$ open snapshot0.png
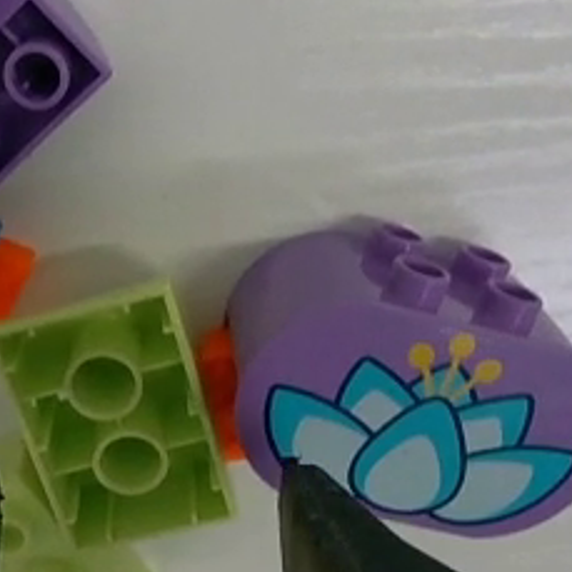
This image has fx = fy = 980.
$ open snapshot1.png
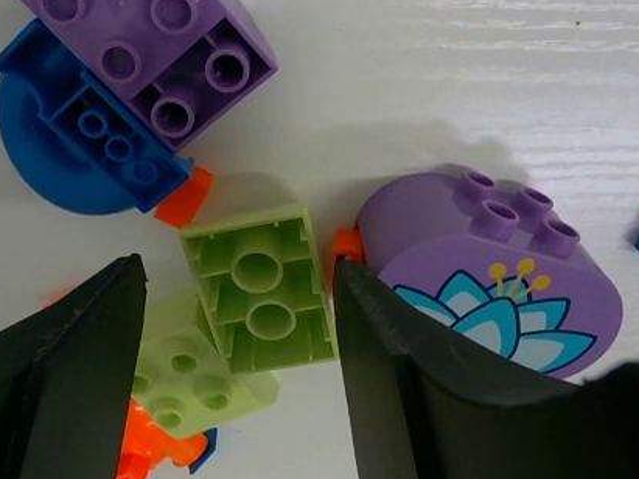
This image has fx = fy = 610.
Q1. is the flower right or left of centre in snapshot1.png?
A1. Right.

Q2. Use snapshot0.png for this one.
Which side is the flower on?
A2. Right.

